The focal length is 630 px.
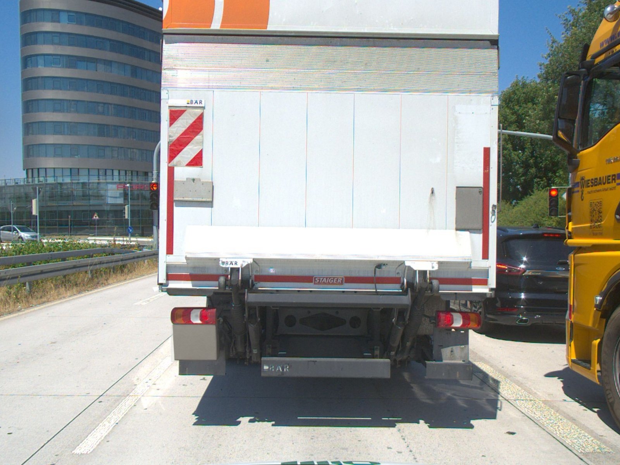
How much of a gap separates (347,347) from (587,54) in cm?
359

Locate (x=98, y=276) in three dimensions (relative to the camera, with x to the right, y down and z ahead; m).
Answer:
(-6.13, 1.21, 17.99)

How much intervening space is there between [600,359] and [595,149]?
176 cm

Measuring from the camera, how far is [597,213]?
554 cm

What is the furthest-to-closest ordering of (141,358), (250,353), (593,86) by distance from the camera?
(141,358) → (593,86) → (250,353)

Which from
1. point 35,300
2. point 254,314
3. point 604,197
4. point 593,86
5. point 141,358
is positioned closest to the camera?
point 604,197

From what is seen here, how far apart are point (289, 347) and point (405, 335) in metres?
0.94

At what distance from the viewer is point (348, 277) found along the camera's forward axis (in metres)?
4.44

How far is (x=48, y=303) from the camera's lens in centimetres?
1290

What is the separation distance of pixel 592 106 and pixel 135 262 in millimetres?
18870

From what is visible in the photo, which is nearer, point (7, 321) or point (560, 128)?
point (560, 128)

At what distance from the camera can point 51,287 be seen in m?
14.3

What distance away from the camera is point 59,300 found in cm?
1318

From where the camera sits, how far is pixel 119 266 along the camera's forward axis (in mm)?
20233

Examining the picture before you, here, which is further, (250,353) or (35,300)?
(35,300)

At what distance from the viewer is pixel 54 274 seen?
14.3 meters

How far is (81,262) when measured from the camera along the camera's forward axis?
16021mm

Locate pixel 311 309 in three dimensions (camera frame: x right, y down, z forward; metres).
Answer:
(0.01, 0.59, 5.11)

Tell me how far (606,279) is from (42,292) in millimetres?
11964

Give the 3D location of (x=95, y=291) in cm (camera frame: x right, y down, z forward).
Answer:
(-518, 137, 1504)

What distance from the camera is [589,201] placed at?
5679 millimetres

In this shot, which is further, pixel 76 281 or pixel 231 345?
pixel 76 281

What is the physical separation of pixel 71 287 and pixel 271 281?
1199cm
